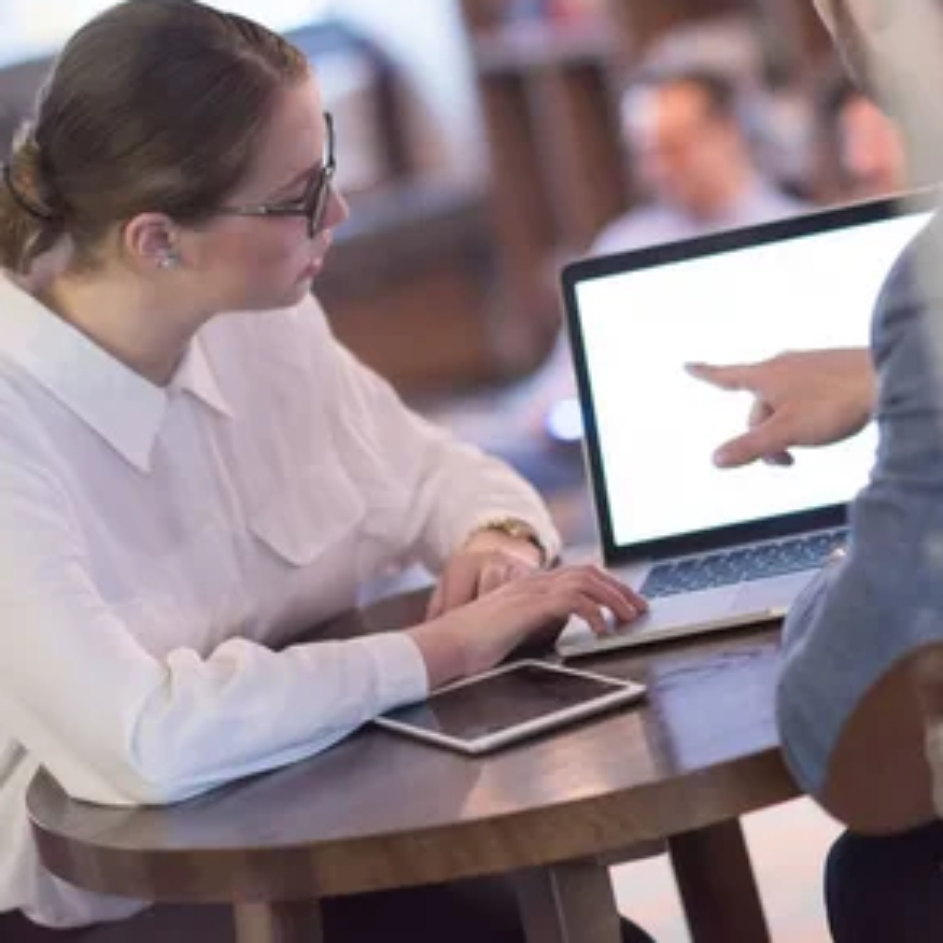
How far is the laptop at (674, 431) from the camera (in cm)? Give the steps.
Edges: (744, 227), (744, 629)
Real size ≈ 27.5 cm
Size in the image = 629 - 227 = 402 px
Focal length ≈ 4950 px
Depth = focal length × real size / size in the image = 4950 × 27.5 / 402 = 338.6 cm
